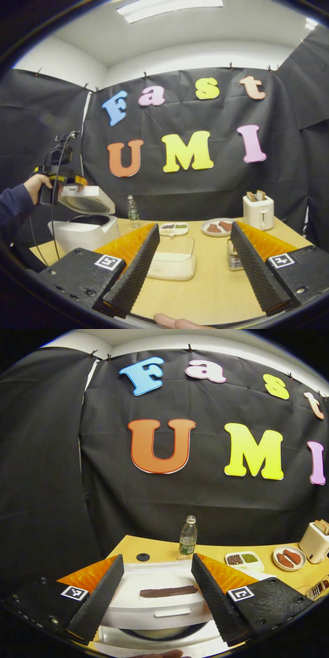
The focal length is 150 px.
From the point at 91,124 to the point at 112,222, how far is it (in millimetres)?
1084

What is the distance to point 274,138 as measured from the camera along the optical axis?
818 millimetres

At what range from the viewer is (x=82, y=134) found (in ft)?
3.988

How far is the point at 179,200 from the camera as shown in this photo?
0.984m

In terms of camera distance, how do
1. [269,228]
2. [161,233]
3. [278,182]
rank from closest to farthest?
1. [269,228]
2. [161,233]
3. [278,182]

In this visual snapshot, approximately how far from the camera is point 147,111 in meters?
1.143

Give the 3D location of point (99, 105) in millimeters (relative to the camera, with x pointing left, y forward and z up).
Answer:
(671, 1244, 648)

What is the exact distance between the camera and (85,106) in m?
1.243

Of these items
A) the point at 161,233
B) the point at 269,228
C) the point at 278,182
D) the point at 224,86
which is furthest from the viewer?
the point at 224,86

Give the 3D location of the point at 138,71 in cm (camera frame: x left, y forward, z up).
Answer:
(41.6, 154.3, 137.7)

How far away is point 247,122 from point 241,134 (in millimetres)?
125

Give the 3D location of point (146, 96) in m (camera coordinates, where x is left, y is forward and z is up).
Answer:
(0.185, 1.155, 0.675)

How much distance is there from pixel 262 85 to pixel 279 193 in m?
1.055

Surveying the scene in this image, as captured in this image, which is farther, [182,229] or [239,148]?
[239,148]

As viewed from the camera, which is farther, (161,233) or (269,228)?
(161,233)

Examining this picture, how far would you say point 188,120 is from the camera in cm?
104.9

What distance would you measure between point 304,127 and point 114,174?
1.512 meters

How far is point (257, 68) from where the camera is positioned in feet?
3.119

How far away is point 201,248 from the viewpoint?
486 mm

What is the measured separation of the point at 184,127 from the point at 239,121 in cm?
41.4

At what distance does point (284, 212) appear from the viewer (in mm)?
745

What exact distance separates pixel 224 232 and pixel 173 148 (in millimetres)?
721

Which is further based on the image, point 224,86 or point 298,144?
point 224,86
